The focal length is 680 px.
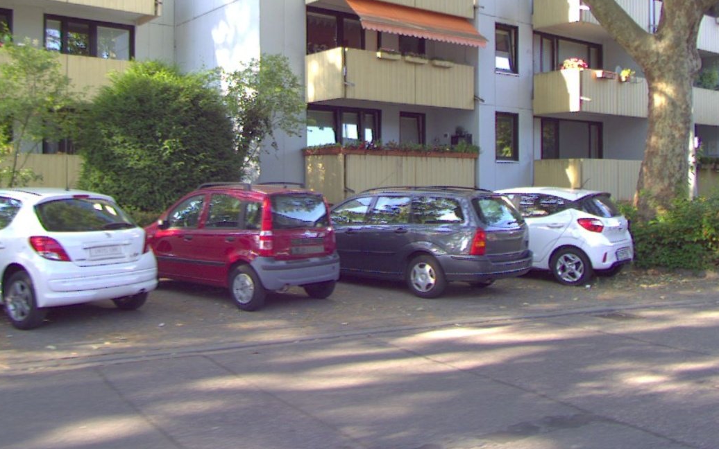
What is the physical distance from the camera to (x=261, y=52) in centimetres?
1845

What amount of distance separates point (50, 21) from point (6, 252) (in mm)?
15148

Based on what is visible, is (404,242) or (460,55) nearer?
(404,242)

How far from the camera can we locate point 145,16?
2146 cm

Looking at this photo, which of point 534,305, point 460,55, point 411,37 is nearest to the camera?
point 534,305

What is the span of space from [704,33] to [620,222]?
1950 cm

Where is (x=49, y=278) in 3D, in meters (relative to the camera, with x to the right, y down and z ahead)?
(-3.23, 0.56, 6.86)

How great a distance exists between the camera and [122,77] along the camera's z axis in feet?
47.4

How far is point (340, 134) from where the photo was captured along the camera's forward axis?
2080cm

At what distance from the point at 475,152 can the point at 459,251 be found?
1285 centimetres

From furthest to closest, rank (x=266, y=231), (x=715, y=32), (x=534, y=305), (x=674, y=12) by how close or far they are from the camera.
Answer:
(x=715, y=32) → (x=674, y=12) → (x=534, y=305) → (x=266, y=231)

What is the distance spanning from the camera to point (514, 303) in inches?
359

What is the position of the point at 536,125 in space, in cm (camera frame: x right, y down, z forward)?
(601, -332, 2419)

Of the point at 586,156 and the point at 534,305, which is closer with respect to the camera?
the point at 534,305

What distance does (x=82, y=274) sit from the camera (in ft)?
23.3

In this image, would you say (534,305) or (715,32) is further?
(715,32)

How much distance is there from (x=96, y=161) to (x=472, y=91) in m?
12.4

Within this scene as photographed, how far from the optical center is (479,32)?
21.2 meters

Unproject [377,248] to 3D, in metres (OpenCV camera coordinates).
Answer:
(0.25, 0.33, 10.32)

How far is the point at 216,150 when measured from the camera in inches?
570

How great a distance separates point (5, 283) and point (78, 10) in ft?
50.7

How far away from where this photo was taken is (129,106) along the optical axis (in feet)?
44.5

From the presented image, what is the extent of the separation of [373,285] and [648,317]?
3568 mm
